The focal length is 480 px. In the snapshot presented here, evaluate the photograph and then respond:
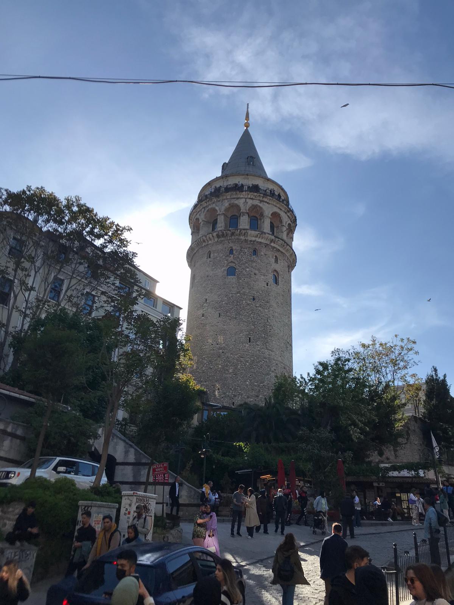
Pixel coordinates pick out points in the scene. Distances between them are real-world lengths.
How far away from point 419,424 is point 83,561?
31.3 meters

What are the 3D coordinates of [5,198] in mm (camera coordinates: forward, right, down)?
(21359, -9932, -4681)

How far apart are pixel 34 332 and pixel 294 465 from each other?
11.7 metres

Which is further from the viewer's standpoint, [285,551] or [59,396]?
[59,396]

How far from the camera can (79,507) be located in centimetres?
915

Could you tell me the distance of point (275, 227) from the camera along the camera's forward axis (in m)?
41.0

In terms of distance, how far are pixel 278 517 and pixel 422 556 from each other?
6299 mm

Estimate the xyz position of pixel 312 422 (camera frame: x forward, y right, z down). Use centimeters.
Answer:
(2792, 501, 703)

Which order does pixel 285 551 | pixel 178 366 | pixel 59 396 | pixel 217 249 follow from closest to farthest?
pixel 285 551, pixel 59 396, pixel 178 366, pixel 217 249

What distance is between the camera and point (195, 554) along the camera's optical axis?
6.39 meters

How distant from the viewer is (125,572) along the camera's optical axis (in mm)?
4938

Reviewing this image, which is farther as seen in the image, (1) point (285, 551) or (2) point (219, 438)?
(2) point (219, 438)

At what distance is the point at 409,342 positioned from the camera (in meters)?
37.9

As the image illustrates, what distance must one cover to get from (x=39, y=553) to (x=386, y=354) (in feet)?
110

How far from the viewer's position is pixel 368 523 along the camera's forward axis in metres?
18.7

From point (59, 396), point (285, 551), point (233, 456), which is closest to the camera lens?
point (285, 551)

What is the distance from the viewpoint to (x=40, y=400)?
16781 millimetres

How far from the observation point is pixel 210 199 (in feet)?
134

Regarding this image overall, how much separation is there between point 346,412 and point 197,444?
8.50m

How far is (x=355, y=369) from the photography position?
32.0m

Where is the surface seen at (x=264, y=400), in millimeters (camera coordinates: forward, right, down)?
(32656, 2585, 6742)

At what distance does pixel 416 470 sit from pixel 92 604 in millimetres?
23089

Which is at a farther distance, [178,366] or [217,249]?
[217,249]
